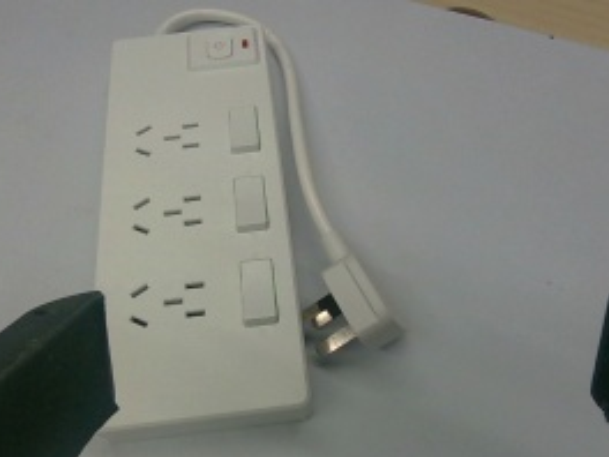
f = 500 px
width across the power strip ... 8.3cm
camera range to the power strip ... 21.1cm
